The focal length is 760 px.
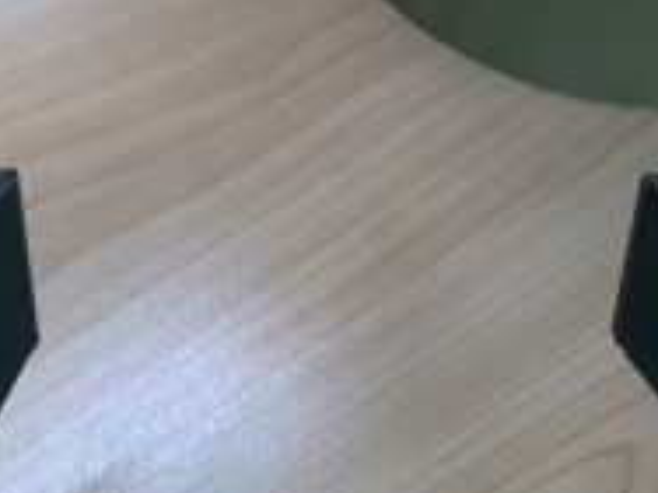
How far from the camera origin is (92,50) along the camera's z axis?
19.2cm

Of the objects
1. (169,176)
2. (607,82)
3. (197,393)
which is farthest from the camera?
(607,82)

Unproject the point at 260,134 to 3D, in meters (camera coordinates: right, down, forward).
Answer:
(-0.017, -0.028, 0.186)

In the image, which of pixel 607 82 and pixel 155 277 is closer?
pixel 155 277

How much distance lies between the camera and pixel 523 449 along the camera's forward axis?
0.508 ft

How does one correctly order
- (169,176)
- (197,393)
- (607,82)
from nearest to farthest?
1. (197,393)
2. (169,176)
3. (607,82)

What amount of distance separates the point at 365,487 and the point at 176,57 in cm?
11.7

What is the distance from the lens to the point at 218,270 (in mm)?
164

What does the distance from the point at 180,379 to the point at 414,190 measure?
0.073 metres

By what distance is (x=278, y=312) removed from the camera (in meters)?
0.161

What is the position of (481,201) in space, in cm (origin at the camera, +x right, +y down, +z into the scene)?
(3.6, -1.1, 18.7)

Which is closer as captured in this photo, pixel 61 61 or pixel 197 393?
pixel 197 393

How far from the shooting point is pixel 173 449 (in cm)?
14.2

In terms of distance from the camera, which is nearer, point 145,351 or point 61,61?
point 145,351

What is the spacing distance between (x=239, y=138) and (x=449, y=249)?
0.057m

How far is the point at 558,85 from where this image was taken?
0.686 feet

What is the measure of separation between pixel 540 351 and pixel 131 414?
87 mm

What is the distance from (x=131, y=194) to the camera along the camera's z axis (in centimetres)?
17.1

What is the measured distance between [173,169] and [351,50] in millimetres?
63

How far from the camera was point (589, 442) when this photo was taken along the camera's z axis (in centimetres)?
15.8

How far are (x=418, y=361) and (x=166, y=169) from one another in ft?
0.237

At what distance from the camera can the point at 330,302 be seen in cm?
16.5

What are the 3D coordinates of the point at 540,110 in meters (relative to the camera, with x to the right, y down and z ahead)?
(0.056, -0.037, 0.207)
